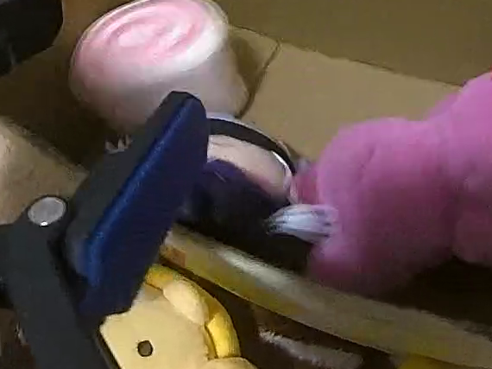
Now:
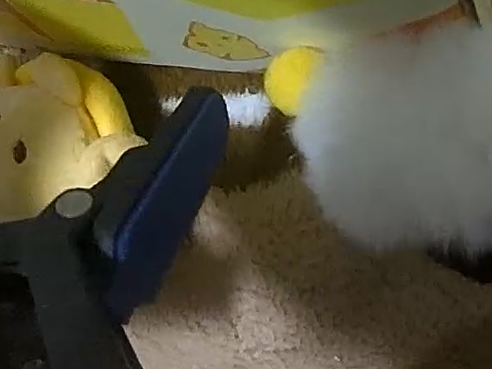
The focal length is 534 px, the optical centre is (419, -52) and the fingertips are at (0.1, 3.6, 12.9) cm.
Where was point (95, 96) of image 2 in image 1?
[216, 321]
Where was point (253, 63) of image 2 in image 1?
[366, 344]
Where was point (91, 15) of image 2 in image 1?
[252, 284]
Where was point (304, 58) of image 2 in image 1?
[425, 367]
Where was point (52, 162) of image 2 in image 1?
[182, 366]
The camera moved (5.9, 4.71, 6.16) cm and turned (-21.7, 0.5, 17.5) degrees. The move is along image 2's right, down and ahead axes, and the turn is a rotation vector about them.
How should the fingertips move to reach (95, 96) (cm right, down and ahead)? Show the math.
Same point in image 1: (216, 321)
Lens distortion: too large to triangulate
Estimated depth ≈ 13.7 cm
Right of the camera ≈ -9.9 cm
Down from the camera ≈ 4.5 cm
From the fingertips = (right, down, depth) − fingertips = (-9.9, 4.5, 13.7) − (0.1, 3.6, 12.9) = (-10.0, 0.9, 0.8) cm
If I closed now, would that point be between the fingertips? no
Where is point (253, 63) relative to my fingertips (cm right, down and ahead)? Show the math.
Same point in image 1: (366, 344)
Lens distortion: too large to triangulate
Estimated depth ≈ 13.8 cm
Right of the camera ≈ -4.5 cm
Down from the camera ≈ 3.1 cm
From the fingertips = (right, down, depth) − fingertips = (-4.5, 3.1, 13.8) − (0.1, 3.6, 12.9) = (-4.6, -0.5, 0.9) cm
If I closed now, would that point be between the fingertips? maybe
